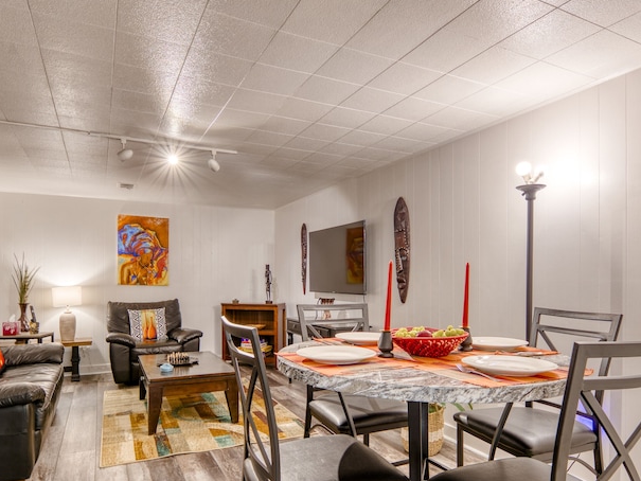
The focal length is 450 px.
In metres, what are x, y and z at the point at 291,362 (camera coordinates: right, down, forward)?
(-0.09, 0.40, 1.43)

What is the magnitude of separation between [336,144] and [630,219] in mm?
2122

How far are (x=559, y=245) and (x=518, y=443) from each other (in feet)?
4.63

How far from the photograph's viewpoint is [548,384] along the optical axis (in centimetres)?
115

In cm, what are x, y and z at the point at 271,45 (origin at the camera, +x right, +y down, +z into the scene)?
(-22, -89, 221)

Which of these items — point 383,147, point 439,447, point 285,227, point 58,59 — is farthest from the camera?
point 285,227

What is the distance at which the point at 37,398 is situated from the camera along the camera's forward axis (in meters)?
2.56

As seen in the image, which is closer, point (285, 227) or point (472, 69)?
point (472, 69)

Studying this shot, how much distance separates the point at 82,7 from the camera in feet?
6.30

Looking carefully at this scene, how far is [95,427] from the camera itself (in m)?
3.53

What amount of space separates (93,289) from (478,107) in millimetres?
5238

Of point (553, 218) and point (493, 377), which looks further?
point (553, 218)

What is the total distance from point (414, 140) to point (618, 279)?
1.76m

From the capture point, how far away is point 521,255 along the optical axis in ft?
9.72

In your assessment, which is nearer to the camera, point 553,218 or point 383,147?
point 553,218

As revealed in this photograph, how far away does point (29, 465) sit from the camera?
246cm

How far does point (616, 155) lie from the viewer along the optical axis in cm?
247

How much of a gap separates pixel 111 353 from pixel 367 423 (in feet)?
13.0

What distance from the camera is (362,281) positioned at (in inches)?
177

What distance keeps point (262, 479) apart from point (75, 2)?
1.92 m

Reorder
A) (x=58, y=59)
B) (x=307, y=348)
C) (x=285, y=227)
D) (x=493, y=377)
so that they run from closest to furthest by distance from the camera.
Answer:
1. (x=493, y=377)
2. (x=307, y=348)
3. (x=58, y=59)
4. (x=285, y=227)

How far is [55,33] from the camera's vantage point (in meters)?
2.11

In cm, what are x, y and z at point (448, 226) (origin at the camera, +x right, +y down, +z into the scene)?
(100, -9, 356)
